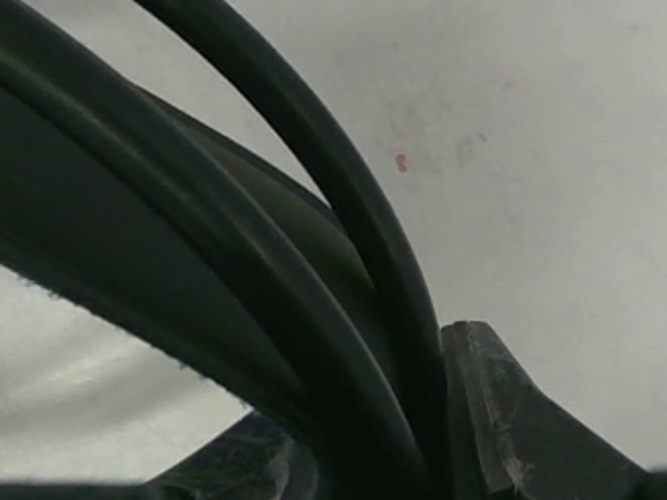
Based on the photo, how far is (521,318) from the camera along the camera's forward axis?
0.28 m

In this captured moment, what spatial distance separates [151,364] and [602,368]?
147mm

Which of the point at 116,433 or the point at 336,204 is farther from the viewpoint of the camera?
the point at 116,433

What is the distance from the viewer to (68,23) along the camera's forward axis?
0.816 ft

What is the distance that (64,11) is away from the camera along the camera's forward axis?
24.8cm

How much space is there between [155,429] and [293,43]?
0.393 ft

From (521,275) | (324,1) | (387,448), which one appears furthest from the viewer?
(521,275)

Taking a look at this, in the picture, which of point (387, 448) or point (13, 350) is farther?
point (13, 350)

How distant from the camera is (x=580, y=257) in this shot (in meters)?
0.28

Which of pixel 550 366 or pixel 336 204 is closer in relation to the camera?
pixel 336 204

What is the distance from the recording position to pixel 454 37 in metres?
0.26

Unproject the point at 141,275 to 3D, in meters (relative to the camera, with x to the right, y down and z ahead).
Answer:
(-0.018, 0.002, 0.087)

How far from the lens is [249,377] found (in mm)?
89

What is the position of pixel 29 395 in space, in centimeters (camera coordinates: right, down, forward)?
(-8.4, 4.1, 25.9)

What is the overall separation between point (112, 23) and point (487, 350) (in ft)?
0.57

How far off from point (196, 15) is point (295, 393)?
4.4 cm

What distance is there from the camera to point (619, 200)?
0.925ft

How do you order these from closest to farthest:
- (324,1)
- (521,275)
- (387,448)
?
(387,448) < (324,1) < (521,275)

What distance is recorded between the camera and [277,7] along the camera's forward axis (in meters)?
0.25

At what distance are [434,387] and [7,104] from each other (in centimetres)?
5.8

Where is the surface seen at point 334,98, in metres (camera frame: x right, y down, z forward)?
(0.001, -0.044, 0.258)

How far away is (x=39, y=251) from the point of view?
0.276 ft
